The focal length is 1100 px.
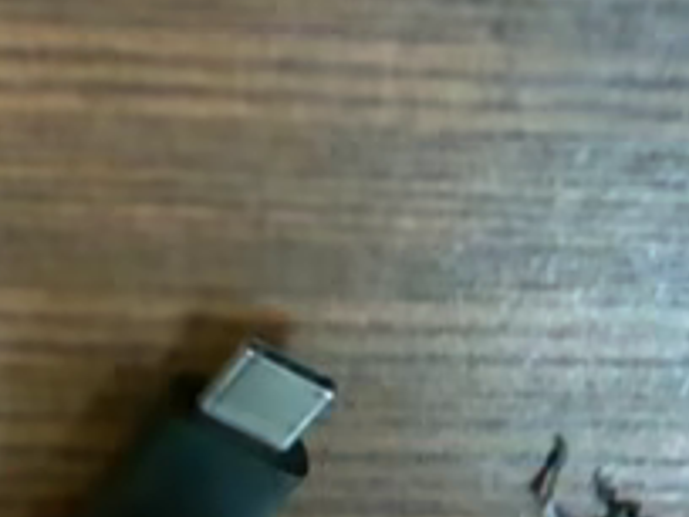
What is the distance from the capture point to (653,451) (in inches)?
3.92

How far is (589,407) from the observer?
95 millimetres

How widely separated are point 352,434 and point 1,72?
4.2 centimetres

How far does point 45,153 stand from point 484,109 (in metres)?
0.029

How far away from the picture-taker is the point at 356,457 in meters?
0.093

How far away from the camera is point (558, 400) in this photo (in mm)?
94

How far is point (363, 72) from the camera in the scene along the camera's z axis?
2.86 inches

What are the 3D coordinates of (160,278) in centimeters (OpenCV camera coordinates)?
(-1.3, 0.1, 7.8)

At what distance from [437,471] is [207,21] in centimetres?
4.5

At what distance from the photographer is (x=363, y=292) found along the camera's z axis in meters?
0.083

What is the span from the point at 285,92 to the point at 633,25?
0.89 inches

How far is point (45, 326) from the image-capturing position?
3.08 inches

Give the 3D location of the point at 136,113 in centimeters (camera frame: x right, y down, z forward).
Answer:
(-1.4, -0.9, 7.0)

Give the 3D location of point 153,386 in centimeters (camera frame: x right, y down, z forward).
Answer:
(-1.5, 1.0, 8.4)

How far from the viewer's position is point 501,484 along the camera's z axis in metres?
0.098

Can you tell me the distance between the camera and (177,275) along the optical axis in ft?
0.257
